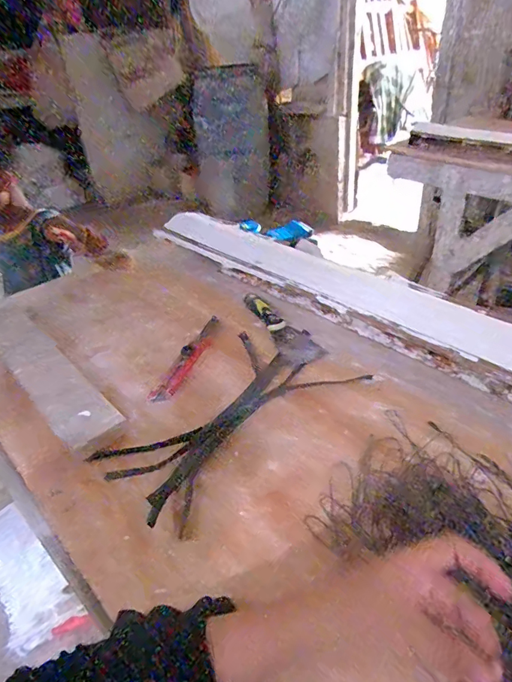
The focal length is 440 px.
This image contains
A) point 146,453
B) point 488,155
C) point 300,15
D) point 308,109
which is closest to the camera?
point 146,453

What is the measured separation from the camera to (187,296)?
781mm

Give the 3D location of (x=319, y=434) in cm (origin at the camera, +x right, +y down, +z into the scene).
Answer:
(7.3, 10.8, 50.6)

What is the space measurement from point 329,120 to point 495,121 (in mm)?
952

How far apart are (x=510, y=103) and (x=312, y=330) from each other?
1.807 m

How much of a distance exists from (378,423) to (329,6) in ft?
8.167

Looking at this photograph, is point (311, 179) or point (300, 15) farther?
point (311, 179)

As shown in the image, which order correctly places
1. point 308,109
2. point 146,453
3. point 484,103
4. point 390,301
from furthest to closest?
point 308,109 > point 484,103 > point 390,301 > point 146,453

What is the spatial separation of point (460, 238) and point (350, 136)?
1.455 meters

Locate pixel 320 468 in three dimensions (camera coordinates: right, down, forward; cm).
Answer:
(6.9, 13.6, 46.8)

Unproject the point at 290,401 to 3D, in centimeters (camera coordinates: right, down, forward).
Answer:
(4.3, 7.7, 55.4)

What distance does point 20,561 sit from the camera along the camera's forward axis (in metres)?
1.210

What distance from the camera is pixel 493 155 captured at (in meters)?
1.257

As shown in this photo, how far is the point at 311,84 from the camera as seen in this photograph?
2535 millimetres

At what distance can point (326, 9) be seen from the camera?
2247 millimetres

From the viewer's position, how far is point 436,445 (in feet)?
1.556

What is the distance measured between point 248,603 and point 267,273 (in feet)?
1.597

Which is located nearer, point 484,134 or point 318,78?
point 484,134

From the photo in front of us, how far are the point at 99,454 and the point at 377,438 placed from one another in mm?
317

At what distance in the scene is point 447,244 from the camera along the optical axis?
1413 millimetres

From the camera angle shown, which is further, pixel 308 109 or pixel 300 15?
pixel 308 109

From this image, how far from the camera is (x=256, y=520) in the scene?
1.405ft

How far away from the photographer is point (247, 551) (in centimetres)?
40.5
